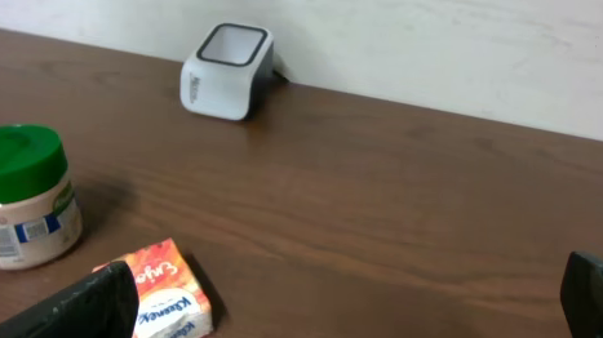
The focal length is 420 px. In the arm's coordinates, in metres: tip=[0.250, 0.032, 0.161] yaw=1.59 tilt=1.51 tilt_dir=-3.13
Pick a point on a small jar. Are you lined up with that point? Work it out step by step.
Small jar: pixel (4, 168)
Spot straight below the gripper: below the picture
Error right in the picture ≈ -0.201 m
Error up in the picture ≈ 0.147 m
Picture right, in the arm's axes = (cos(yaw), sin(yaw)) = (cos(1.59), sin(1.59)) = (-0.019, 1.000)
Picture up, in the arm's axes = (-sin(yaw), cos(yaw)) = (-1.000, -0.019)
Move = error right × picture right + error up × picture up = -0.201 × (-0.019, 1.000) + 0.147 × (-1.000, -0.019) = (-0.143, -0.204) m
Target = tip + move = (0.250, 0.032) + (-0.143, -0.204) = (0.107, -0.172) m
Length of the move = √((-0.143)² + (-0.204)²) = 0.249 m
Lined up (within 0.02 m)? 0.249 ≥ 0.02, so no
